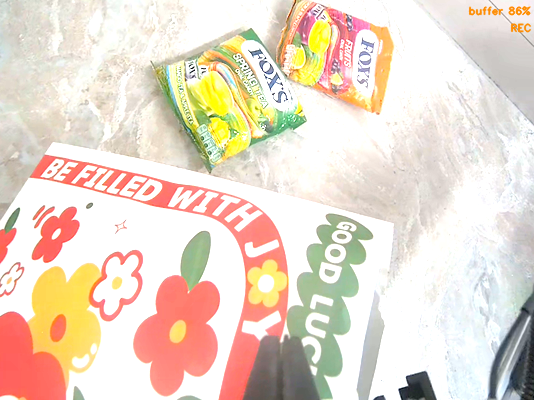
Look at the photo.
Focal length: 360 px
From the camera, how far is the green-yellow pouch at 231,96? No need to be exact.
~0.41 m.

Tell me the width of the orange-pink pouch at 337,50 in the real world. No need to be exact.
~0.16 m.

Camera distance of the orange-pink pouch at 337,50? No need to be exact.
~0.49 m.

